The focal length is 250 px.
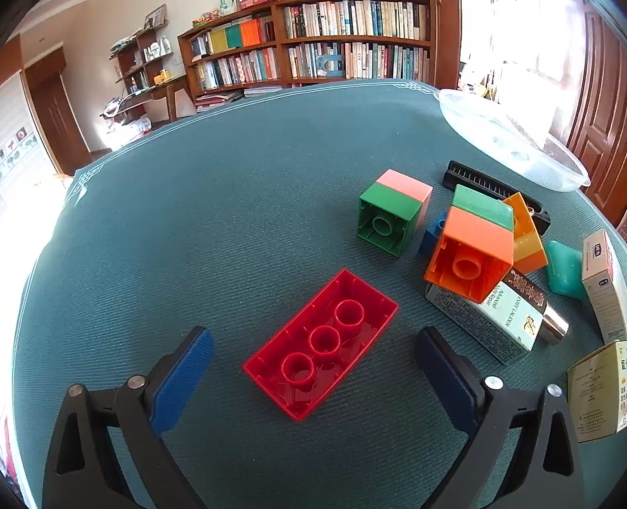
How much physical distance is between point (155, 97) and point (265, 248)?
73.73 inches

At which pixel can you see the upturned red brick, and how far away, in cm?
(321, 345), 9.8 cm

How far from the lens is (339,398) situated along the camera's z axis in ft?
0.315

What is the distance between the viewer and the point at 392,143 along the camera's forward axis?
0.760ft

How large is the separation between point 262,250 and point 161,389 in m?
0.104

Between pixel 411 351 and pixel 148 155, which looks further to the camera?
pixel 148 155

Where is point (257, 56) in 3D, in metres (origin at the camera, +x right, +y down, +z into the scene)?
(-0.344, -1.219, 1.165)

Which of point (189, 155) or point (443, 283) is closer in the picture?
point (443, 283)

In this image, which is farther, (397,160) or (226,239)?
(397,160)

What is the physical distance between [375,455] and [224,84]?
6.357 feet

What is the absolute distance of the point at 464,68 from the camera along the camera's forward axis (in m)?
1.860

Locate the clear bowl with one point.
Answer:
[517,147]

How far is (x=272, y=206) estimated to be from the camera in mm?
180

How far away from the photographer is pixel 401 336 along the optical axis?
0.365 ft

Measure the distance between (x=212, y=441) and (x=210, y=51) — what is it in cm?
197.8

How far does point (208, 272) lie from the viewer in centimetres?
14.6

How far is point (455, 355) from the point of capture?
82 millimetres

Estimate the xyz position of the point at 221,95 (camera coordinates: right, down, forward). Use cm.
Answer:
(-63.0, -108.8, 139.1)

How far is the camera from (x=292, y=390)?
9.6cm
